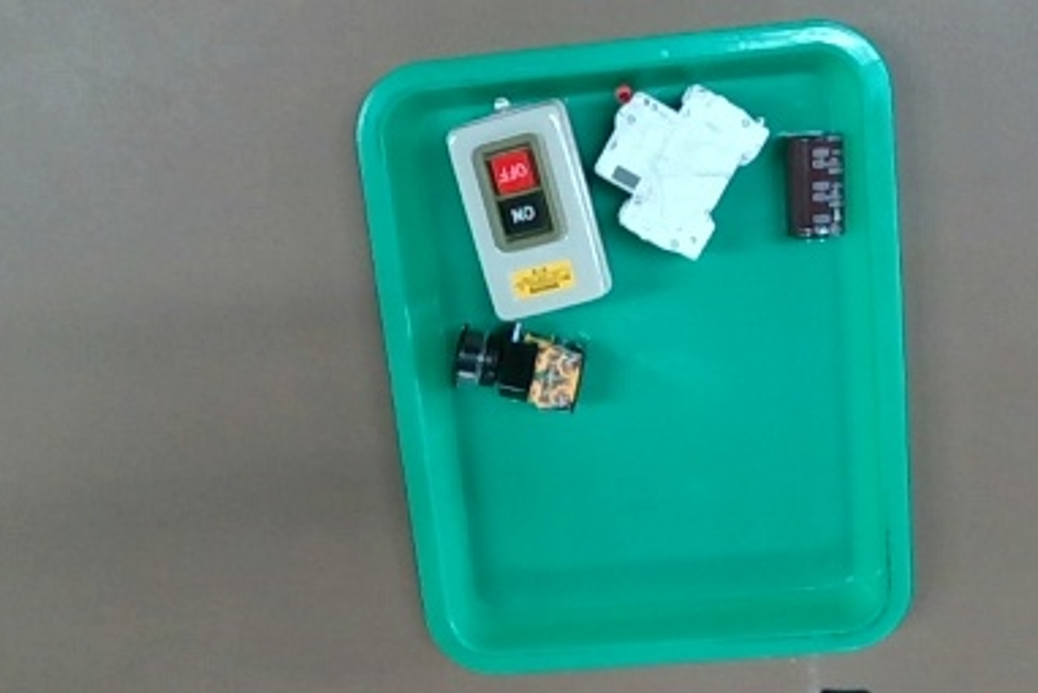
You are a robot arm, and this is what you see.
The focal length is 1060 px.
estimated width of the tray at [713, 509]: 26 centimetres.
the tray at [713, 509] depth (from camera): 58 centimetres.
